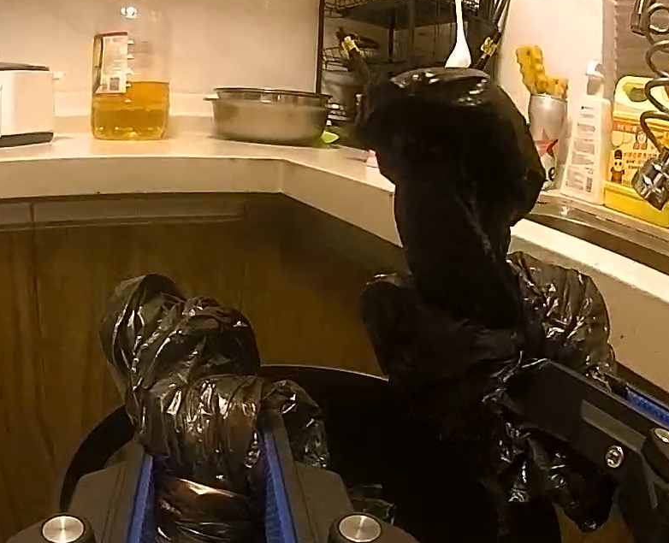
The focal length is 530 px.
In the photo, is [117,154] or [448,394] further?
[117,154]

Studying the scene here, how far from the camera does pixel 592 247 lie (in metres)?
0.39

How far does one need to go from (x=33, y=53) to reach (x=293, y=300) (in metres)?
0.80

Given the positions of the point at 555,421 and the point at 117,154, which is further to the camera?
the point at 117,154

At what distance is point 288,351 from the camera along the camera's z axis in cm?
77.6

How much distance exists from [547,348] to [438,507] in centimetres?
19.2

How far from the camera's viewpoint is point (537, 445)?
0.442 feet

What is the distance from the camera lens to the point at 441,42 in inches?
42.49

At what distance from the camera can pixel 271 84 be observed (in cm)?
125.6

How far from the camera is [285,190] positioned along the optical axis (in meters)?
0.71

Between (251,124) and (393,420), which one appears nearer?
(393,420)

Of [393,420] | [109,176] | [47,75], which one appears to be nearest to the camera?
[393,420]

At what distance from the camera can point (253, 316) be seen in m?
0.79

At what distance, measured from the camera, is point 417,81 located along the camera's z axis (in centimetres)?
10.4

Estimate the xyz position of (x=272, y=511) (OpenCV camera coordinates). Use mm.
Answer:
(-9, 41, 83)

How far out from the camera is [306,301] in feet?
2.36

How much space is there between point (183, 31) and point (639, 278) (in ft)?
3.67

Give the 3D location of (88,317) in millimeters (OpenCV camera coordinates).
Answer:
(-331, 61, 659)

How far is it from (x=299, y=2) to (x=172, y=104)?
43.2cm

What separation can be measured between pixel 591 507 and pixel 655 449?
41mm

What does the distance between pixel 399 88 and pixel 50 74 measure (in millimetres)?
915

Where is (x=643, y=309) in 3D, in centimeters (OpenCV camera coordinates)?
(18.4, 1.9, 27.2)

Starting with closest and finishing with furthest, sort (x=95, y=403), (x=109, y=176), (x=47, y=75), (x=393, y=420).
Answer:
(x=393, y=420) → (x=109, y=176) → (x=95, y=403) → (x=47, y=75)
